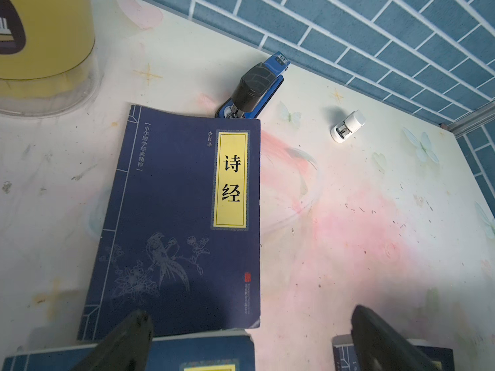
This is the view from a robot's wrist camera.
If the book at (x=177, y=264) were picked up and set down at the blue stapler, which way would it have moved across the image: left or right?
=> Right.
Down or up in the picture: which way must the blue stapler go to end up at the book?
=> Down.
